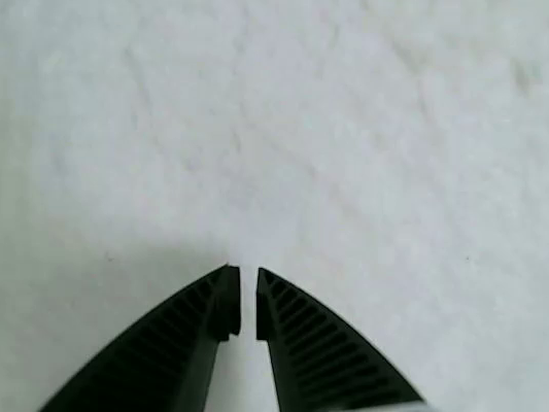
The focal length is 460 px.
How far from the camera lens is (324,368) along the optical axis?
9.1 cm

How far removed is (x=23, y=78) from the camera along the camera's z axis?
0.497 ft

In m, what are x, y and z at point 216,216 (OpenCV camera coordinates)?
(-0.018, 0.003, 0.144)

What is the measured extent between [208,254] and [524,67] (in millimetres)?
115

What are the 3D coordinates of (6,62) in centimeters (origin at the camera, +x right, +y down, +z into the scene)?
(-8.8, -4.7, 15.3)

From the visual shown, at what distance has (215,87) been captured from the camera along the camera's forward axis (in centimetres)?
15.0

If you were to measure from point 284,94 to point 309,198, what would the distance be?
35mm

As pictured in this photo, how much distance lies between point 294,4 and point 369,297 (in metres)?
0.097

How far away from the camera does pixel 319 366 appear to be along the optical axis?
0.092m

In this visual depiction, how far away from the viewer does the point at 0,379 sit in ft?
0.450

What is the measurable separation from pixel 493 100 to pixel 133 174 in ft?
0.377

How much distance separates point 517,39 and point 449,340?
96mm

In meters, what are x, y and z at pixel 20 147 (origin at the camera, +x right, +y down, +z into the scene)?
(-0.082, -0.019, 0.148)

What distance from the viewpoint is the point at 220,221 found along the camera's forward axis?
0.143 meters

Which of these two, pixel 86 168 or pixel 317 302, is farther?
pixel 86 168

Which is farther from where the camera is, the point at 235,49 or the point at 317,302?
the point at 235,49

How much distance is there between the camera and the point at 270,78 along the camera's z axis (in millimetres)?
150

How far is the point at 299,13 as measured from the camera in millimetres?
153

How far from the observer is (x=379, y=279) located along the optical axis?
14.0 cm

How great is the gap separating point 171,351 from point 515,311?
101mm
